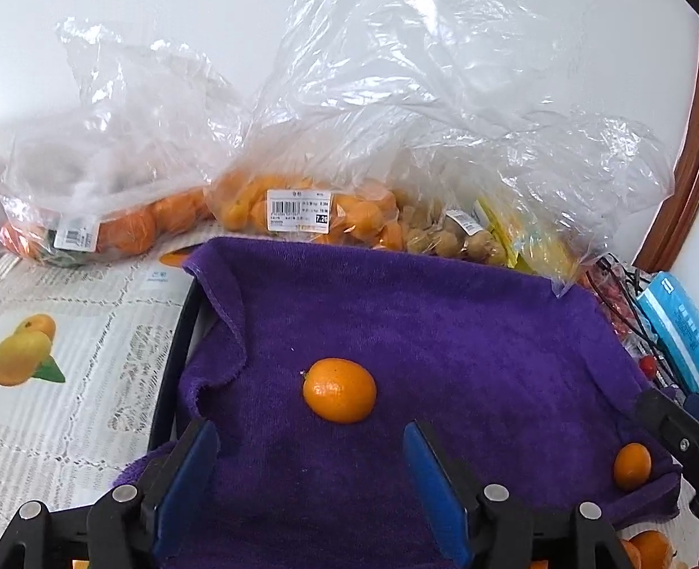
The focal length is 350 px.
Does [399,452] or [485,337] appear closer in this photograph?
[399,452]

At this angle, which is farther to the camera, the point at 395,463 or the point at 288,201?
the point at 288,201

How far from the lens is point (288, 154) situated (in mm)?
248

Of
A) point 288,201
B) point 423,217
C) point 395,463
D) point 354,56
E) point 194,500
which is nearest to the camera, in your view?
point 194,500

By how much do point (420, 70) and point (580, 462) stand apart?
9.56 inches

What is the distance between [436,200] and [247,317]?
0.666 ft

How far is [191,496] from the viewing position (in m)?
0.071

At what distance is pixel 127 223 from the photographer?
0.761 ft

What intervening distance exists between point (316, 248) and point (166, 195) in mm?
106

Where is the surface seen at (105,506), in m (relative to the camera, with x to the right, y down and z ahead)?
(-0.054, 0.048, 0.051)

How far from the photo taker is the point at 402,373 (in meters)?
0.204

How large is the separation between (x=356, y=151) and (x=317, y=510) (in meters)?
0.234

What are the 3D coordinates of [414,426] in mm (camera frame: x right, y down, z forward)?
(21, 43, 100)

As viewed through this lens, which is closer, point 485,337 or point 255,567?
point 255,567

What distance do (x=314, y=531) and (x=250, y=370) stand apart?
0.310 feet

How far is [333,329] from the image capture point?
0.222 m

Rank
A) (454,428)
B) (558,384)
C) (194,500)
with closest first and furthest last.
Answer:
(194,500), (454,428), (558,384)

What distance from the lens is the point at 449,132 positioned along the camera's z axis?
0.776 ft

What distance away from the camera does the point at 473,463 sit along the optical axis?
0.165 m

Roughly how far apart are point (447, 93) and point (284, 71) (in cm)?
11.0

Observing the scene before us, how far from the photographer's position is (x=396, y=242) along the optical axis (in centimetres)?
30.4

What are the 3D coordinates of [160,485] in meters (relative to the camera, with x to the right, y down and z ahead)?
(-0.044, 0.047, 0.063)

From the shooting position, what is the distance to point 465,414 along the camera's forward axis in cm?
18.9
